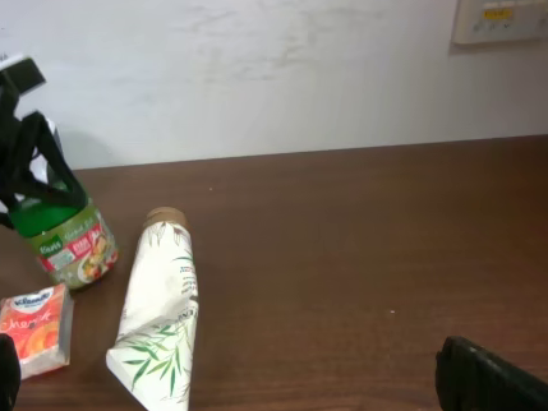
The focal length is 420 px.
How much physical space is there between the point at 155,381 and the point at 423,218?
0.340 meters

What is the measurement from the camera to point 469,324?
0.337 metres

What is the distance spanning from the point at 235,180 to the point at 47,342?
1.085 feet

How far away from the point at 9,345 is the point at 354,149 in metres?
0.603

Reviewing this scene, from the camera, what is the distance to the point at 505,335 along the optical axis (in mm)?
328

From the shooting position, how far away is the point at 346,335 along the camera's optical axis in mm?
324

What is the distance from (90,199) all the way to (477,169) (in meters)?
0.491

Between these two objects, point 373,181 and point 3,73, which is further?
point 373,181

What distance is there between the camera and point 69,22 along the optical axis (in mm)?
506

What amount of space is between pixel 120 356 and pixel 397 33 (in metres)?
0.532

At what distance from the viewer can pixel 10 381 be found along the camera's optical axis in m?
0.086

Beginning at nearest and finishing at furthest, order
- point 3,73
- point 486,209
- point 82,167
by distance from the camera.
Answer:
1. point 3,73
2. point 486,209
3. point 82,167

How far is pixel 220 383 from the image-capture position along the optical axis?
0.284 metres

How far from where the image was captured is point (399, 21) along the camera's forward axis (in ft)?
1.871

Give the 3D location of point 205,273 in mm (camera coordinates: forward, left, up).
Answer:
(387, 66, -65)

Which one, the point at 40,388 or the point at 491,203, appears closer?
the point at 40,388

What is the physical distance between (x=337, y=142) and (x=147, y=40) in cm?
31.2

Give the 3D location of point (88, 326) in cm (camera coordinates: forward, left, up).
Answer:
(32.7, 15.4, -10.1)

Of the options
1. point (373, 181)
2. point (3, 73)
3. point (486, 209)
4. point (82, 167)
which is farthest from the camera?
point (82, 167)

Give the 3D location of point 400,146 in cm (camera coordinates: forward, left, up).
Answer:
(65.7, -18.9, 9.0)

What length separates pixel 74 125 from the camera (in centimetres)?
57.4

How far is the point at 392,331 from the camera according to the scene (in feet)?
1.080

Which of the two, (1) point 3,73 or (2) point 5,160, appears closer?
(2) point 5,160
